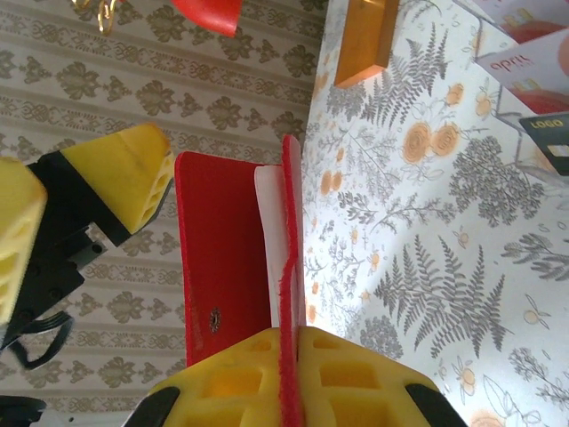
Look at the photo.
what depth is the spot at pixel (287, 99) at
(in inches)
29 in.
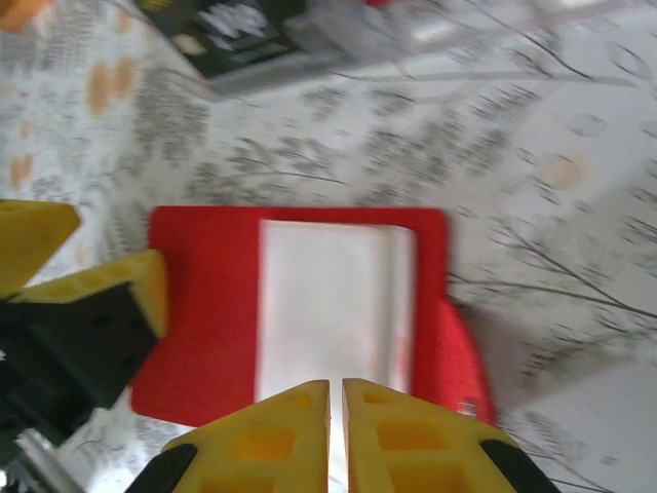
what depth is the spot at pixel (366, 266) at
(in inches)
6 in.
